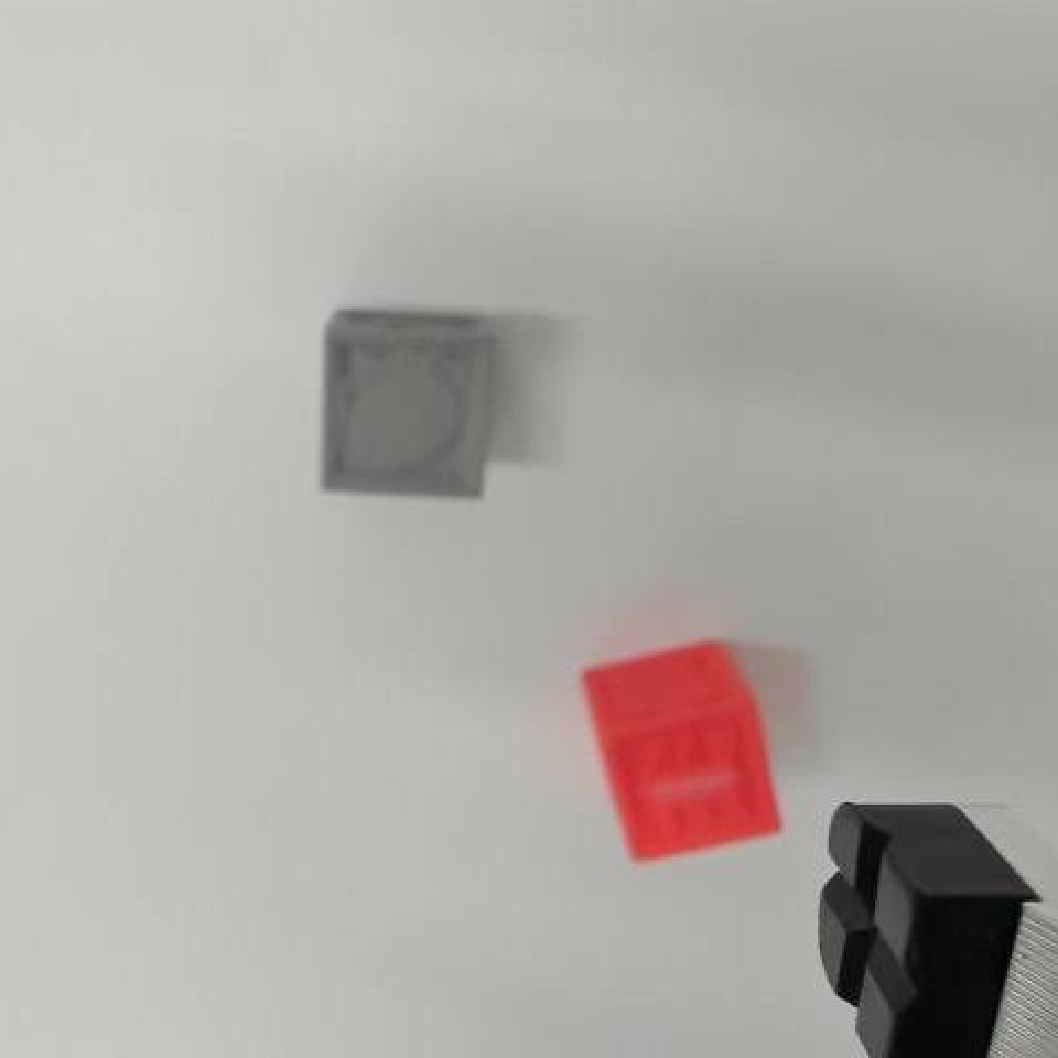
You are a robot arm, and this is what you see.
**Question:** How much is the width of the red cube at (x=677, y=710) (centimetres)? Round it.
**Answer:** 5

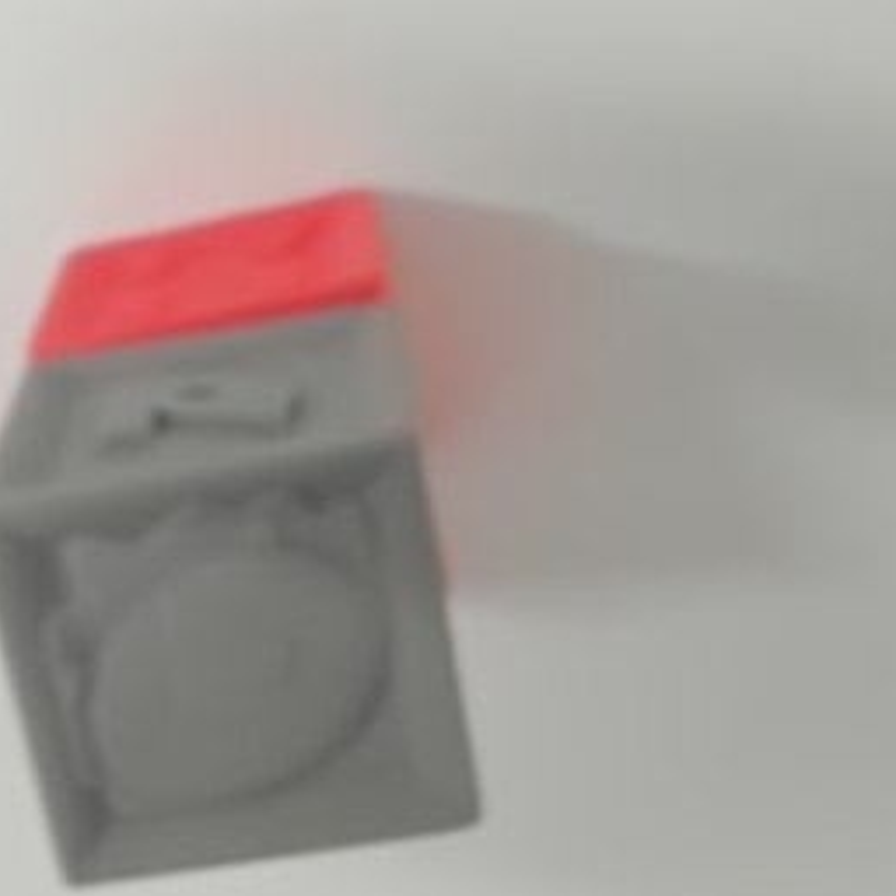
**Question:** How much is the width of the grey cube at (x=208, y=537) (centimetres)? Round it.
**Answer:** 5

